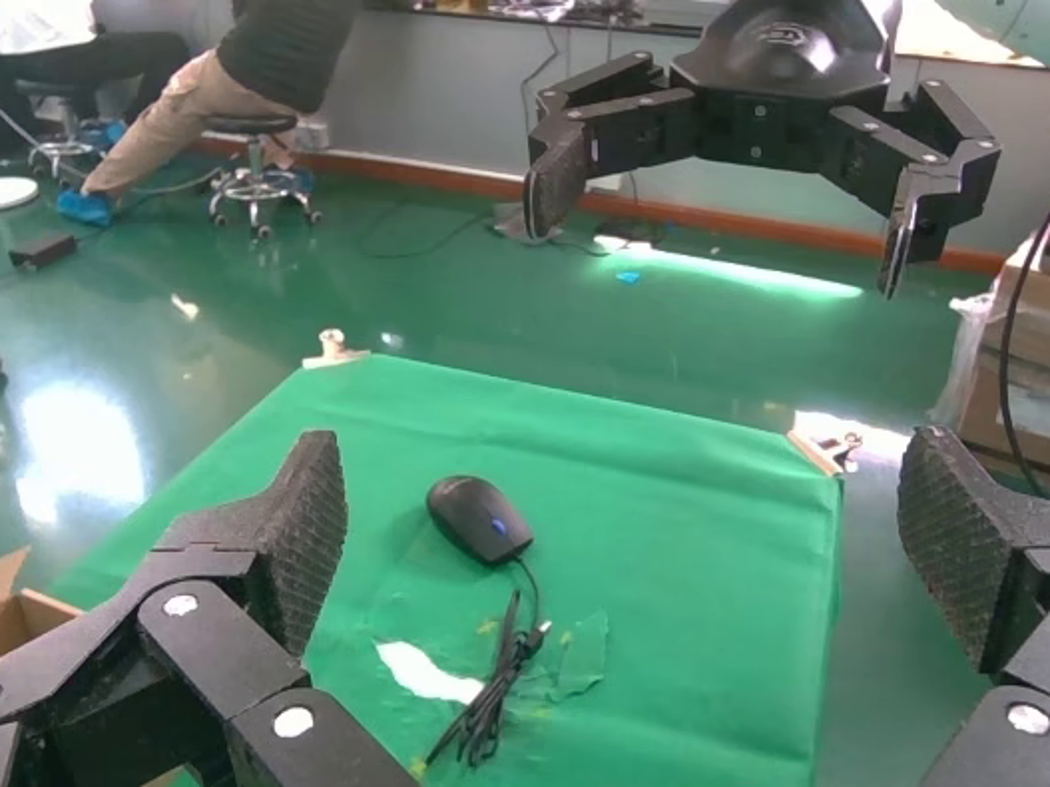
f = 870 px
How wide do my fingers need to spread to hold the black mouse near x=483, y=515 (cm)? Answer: 5.8 centimetres
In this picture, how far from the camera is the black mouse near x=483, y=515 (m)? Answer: 0.709 metres
